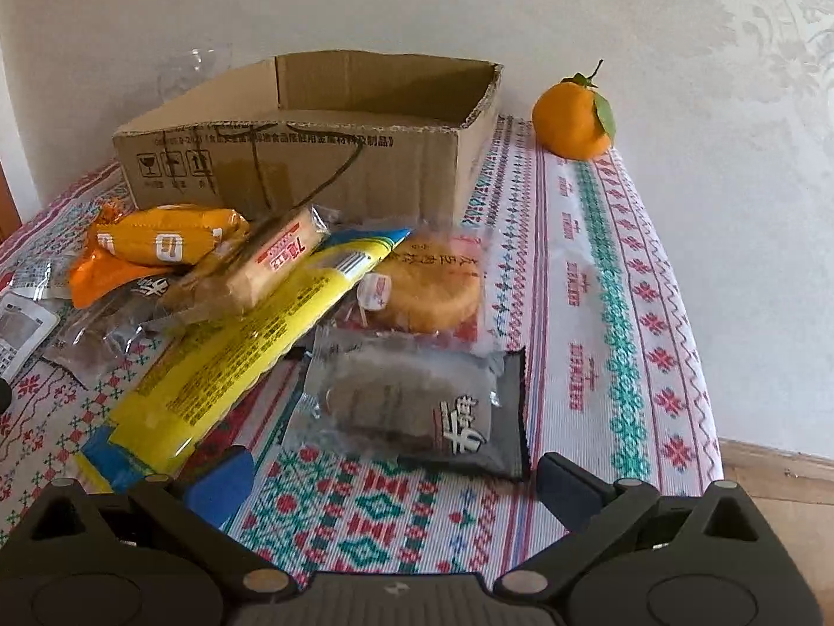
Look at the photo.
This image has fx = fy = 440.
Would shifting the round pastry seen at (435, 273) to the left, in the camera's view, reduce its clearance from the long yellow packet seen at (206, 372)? yes
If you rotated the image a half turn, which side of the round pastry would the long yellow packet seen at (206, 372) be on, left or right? right
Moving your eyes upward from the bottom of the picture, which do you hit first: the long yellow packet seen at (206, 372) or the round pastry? the long yellow packet
